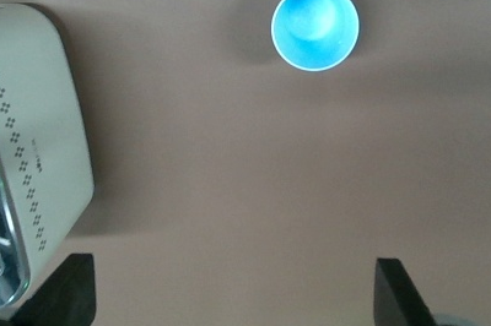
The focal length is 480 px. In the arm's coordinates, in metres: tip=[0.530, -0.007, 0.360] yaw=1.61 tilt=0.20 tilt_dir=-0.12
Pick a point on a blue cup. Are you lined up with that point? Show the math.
Blue cup: pixel (314, 20)
Going straight down, the gripper lands at: (266, 65)
Error right in the image ≈ 0.051 m
Error up in the image ≈ 0.049 m
Image right, in the arm's axes = (cos(yaw), sin(yaw)) = (cos(1.61), sin(1.61)) = (-0.039, 0.999)
Image up, in the arm's axes = (-sin(yaw), cos(yaw)) = (-0.999, -0.039)
Move = error right × image right + error up × image up = 0.051 × (-0.039, 0.999) + 0.049 × (-0.999, -0.039) = (-0.051, 0.049) m
New position = tip + move = (0.530, -0.007) + (-0.051, 0.049) = (0.479, 0.042) m
Distance to move = √((-0.051)² + 0.049²) = 0.071 m
Lined up (within 0.02 m)? 0.071 ≥ 0.02, so no
